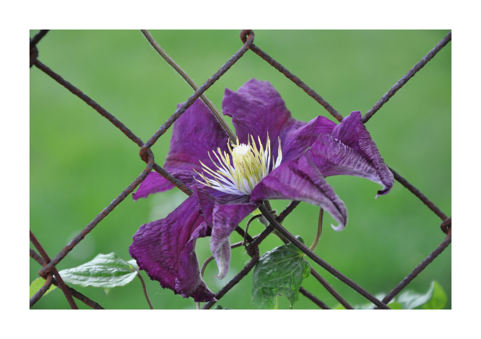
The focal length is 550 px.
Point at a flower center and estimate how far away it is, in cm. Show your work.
Position in the image: (240, 167)
Edge pixels: (202, 183), (281, 150)
Size in pixels = √((281 - 202)² + (183 - 150)²) = 86 px
Physical size ≈ 2.9 cm
Depth = focal length · physical size / size in pixels = 550 · 2.9 / 86 = 18.5 cm
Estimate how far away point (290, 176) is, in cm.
15.1
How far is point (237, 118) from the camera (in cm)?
19.4
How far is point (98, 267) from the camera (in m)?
0.196
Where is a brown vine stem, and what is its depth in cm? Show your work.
Position in the image: (190, 84)
Edge pixels: (142, 29), (234, 141)
Size in pixels = √((234 - 142)² + (141 - 29)²) = 145 px
Physical size ≈ 4.6 cm
Depth = focal length · physical size / size in pixels = 550 · 4.6 / 145 = 17.4 cm
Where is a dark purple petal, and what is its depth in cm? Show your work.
Position in the image: (173, 251)
Edge pixels: (169, 214), (184, 297)
Size in pixels = √((184 - 169)² + (297 - 214)²) = 84 px
Physical size ≈ 2.7 cm
Depth = focal length · physical size / size in pixels = 550 · 2.7 / 84 = 17.7 cm
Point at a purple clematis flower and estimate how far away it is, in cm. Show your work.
Position in the image: (246, 179)
Edge pixels: (129, 248), (359, 111)
Size in pixels = √((359 - 129)² + (248 - 111)²) = 268 px
Physical size ≈ 8.6 cm
Depth = focal length · physical size / size in pixels = 550 · 8.6 / 268 = 17.6 cm
